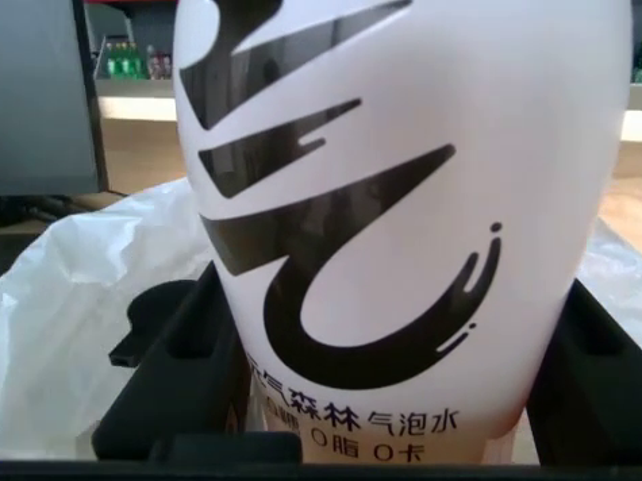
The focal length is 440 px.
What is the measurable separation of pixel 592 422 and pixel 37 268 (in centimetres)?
20.5

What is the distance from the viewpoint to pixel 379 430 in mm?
77

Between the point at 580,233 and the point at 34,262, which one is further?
the point at 34,262

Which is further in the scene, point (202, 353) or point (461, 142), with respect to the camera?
point (202, 353)

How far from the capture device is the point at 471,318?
6.6cm

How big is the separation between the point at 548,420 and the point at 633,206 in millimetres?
365

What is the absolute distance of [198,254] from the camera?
0.231 metres

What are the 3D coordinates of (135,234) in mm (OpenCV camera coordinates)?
(-88, -3, 215)

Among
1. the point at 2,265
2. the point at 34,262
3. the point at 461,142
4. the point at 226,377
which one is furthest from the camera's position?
the point at 2,265

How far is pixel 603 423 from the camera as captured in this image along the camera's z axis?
0.064 metres

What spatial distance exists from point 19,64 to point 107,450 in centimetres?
42.4

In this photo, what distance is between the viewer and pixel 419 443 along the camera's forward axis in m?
0.078

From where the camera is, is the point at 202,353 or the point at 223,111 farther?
the point at 202,353

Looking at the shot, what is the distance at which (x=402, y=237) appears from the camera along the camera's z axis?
0.060m

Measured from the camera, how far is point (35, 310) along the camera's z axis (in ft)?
0.604

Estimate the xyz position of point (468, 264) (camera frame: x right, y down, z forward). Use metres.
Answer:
(0.021, 0.003, 0.062)

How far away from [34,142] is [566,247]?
1.443ft

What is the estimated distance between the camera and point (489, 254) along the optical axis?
6.1 centimetres

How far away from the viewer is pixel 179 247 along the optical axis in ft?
0.736

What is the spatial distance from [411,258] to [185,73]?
0.136ft

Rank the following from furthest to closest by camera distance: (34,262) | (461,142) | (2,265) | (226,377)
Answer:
(2,265) > (34,262) > (226,377) > (461,142)

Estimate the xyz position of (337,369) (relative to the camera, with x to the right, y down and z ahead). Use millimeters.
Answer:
(3, 21, 72)

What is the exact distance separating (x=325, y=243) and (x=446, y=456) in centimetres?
4.9
